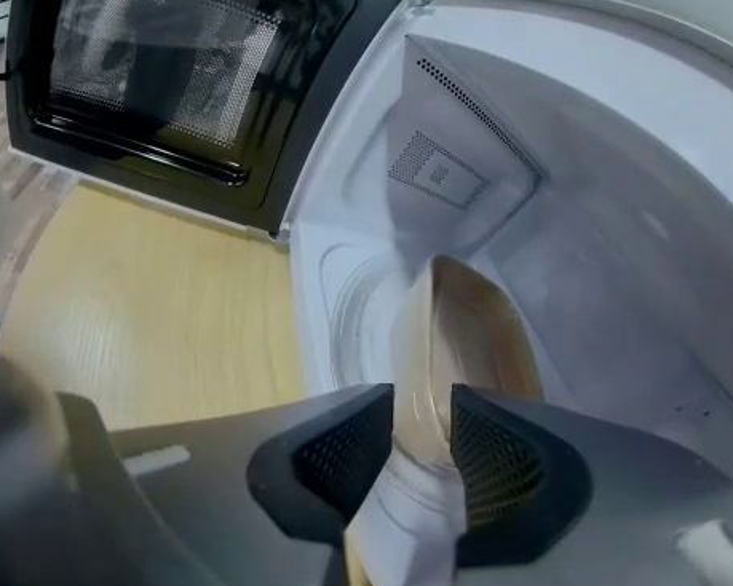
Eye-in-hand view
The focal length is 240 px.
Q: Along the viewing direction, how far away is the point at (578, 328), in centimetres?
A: 22.2
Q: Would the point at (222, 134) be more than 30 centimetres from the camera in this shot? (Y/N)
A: N
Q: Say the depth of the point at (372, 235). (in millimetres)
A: 264
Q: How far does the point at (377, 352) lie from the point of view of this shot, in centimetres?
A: 17.9
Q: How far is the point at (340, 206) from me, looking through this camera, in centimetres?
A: 22.6
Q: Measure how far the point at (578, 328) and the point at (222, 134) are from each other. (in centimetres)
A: 42.5
